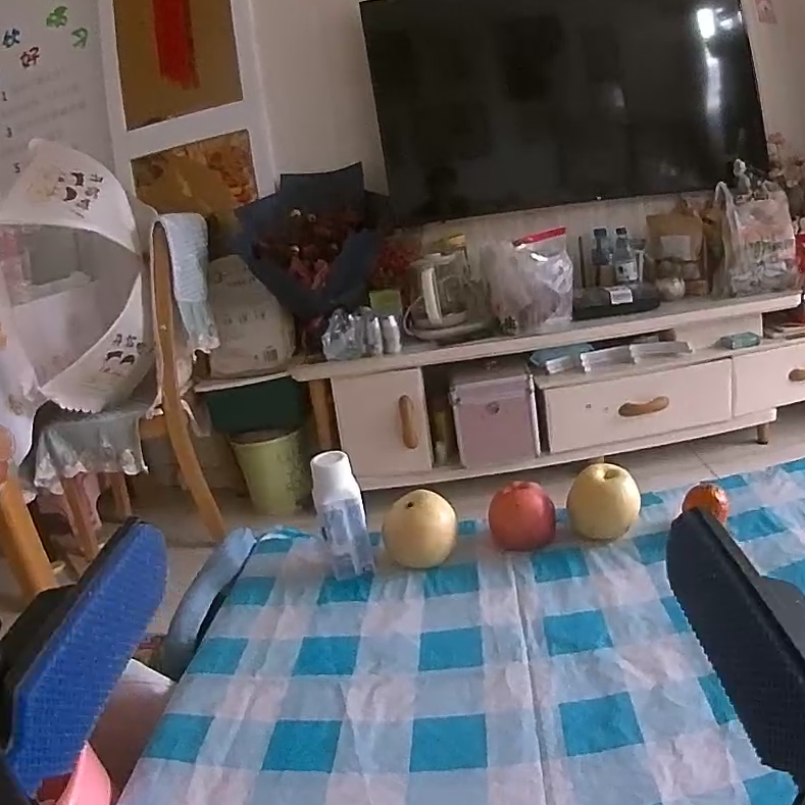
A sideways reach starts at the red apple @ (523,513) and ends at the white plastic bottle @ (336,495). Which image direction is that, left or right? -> Left.
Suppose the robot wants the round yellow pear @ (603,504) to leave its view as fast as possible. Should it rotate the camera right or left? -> Left.
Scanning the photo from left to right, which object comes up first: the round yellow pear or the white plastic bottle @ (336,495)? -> The white plastic bottle.
